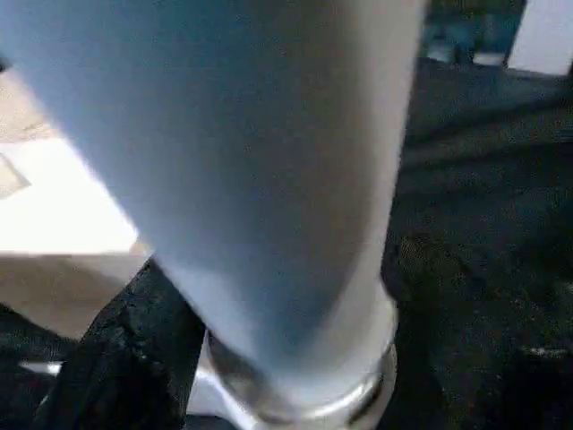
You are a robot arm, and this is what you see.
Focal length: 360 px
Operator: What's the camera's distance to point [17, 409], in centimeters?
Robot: 15.2
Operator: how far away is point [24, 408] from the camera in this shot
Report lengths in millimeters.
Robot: 152
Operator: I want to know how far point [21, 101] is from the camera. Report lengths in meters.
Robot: 0.374
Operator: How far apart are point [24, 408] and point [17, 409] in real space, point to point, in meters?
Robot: 0.003
